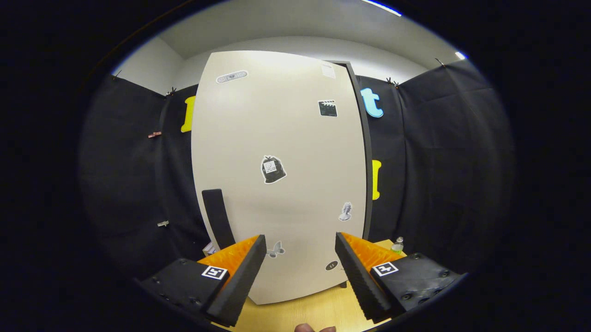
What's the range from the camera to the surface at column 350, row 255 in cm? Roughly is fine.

10

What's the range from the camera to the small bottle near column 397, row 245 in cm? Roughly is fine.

48

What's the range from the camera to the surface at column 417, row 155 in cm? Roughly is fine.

82

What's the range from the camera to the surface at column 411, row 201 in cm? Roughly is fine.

89

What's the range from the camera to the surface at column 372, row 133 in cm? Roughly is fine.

90

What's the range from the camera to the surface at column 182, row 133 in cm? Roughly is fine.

74

